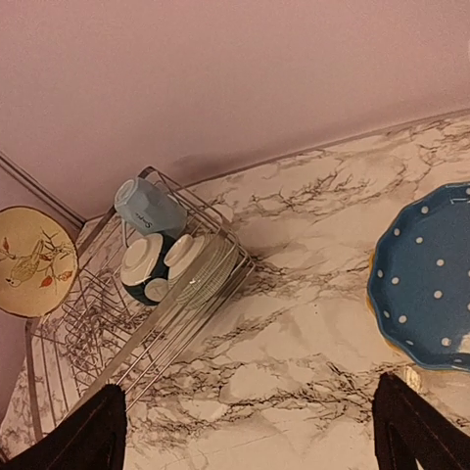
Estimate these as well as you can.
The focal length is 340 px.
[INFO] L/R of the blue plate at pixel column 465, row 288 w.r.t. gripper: right
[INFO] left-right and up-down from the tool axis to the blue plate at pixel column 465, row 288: 19.8 cm right; 6.8 cm down
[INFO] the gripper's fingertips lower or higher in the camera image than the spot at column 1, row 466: higher
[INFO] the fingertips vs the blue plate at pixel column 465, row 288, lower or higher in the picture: lower
